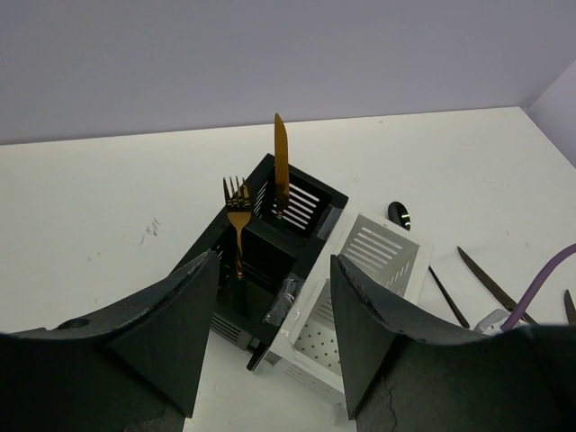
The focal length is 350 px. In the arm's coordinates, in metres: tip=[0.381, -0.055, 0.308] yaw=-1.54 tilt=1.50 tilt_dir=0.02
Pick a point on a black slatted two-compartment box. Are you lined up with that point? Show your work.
Black slatted two-compartment box: at (279, 252)
Going straight down, the gripper lands at: (229, 386)
Offset right in the picture ≈ 0.031 m
Offset up in the picture ≈ 0.102 m
Picture right, in the arm's axes = (cos(yaw), sin(yaw)) = (cos(-1.54), sin(-1.54)) = (0.031, -1.000)
Picture up, in the arm's axes = (-sin(yaw), cos(yaw)) = (1.000, 0.031)
Move = offset right × picture right + offset up × picture up = 0.031 × (0.031, -1.000) + 0.102 × (1.000, 0.031) = (0.103, -0.028) m
Target = tip + move = (0.381, -0.055) + (0.103, -0.028) = (0.484, -0.083) m
Distance to move = √(0.103² + (-0.028)²) = 0.107 m
Lined up (within 0.02 m)? 0.107 ≥ 0.02, so no
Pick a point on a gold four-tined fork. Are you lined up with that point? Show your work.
Gold four-tined fork: at (238, 206)
Going straight down, the gripper lands at: (229, 386)
Offset right in the picture ≈ -0.014 m, after correcting for the viewing angle (in raw pixels, the point is right of the landing spot)
Offset up in the picture ≈ 0.132 m
Picture right, in the arm's axes = (cos(yaw), sin(yaw)) = (cos(-1.54), sin(-1.54)) = (0.031, -1.000)
Picture up, in the arm's axes = (-sin(yaw), cos(yaw)) = (1.000, 0.031)
Move = offset right × picture right + offset up × picture up = -0.014 × (0.031, -1.000) + 0.132 × (1.000, 0.031) = (0.132, 0.018) m
Target = tip + move = (0.381, -0.055) + (0.132, 0.018) = (0.513, -0.037) m
Distance to move = √(0.132² + 0.018²) = 0.133 m
Lined up (within 0.02 m)? 0.133 ≥ 0.02, so no
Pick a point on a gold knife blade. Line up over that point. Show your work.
Gold knife blade: at (281, 139)
Going straight down, the gripper lands at: (229, 386)
Offset right in the picture ≈ 0.023 m
Offset up in the picture ≈ 0.223 m
Picture right, in the arm's axes = (cos(yaw), sin(yaw)) = (cos(-1.54), sin(-1.54)) = (0.031, -1.000)
Picture up, in the arm's axes = (-sin(yaw), cos(yaw)) = (1.000, 0.031)
Move = offset right × picture right + offset up × picture up = 0.023 × (0.031, -1.000) + 0.223 × (1.000, 0.031) = (0.224, -0.016) m
Target = tip + move = (0.381, -0.055) + (0.224, -0.016) = (0.605, -0.071) m
Distance to move = √(0.224² + (-0.016)²) = 0.225 m
Already lined up (within 0.02 m)? 0.225 ≥ 0.02, so no
